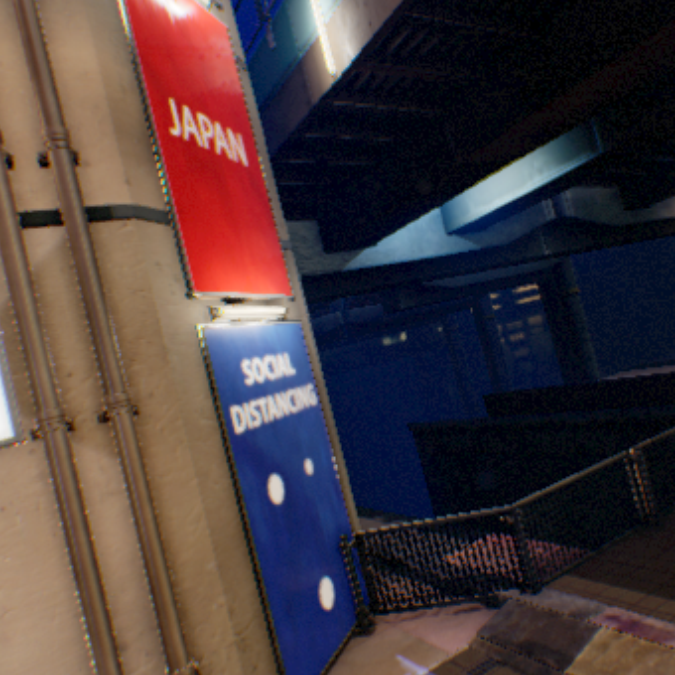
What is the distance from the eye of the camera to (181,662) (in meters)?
6.20

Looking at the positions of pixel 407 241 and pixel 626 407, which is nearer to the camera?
pixel 626 407

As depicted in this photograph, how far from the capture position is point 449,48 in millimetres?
12624

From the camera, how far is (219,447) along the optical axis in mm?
7297

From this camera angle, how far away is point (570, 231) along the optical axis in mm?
30218

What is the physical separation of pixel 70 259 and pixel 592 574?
283 inches

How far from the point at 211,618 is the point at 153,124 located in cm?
531

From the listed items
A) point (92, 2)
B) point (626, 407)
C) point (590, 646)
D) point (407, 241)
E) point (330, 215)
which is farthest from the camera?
point (407, 241)

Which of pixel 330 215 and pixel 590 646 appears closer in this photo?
pixel 590 646

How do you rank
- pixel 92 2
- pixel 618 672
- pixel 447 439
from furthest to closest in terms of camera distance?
pixel 447 439 → pixel 92 2 → pixel 618 672

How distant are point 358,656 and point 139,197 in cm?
619

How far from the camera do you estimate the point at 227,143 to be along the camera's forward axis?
9.09m

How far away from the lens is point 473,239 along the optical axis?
2596 centimetres

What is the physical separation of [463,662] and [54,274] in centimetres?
604

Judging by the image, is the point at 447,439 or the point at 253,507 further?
the point at 447,439

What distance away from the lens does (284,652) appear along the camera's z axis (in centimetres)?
736

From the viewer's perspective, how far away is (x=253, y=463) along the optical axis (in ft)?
25.3

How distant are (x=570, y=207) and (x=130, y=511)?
2668cm

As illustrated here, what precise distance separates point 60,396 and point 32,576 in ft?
5.19

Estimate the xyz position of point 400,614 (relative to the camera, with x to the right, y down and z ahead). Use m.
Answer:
(0.97, 3.97, 9.30)

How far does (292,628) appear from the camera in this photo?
7.62 meters

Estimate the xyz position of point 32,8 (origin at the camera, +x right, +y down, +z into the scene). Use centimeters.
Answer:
(-279, -312, 649)

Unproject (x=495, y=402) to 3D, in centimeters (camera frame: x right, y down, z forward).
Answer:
(628, 250, 2428)
